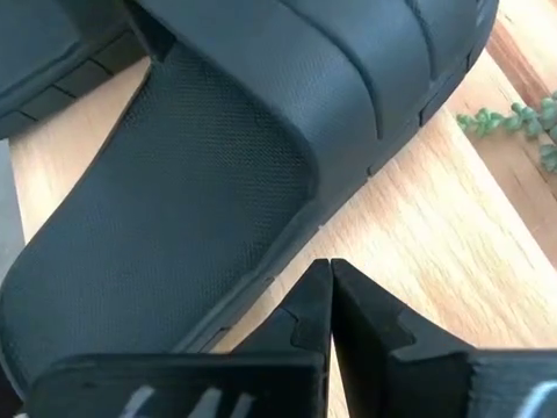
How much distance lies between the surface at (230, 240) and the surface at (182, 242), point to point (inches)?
0.7

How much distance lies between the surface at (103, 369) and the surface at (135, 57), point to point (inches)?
7.2

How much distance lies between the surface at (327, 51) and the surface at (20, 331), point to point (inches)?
5.6

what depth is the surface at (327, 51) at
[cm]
9.4

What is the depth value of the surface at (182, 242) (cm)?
12.6

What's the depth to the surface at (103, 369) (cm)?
3.6

